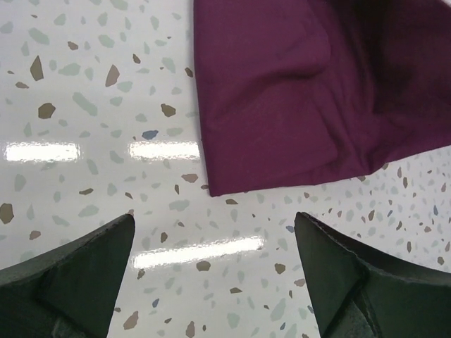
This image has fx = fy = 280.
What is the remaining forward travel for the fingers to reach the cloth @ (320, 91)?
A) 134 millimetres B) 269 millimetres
B
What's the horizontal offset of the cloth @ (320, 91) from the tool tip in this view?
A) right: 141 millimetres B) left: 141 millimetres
A
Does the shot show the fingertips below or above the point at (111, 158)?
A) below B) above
A
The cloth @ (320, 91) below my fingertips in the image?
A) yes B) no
B
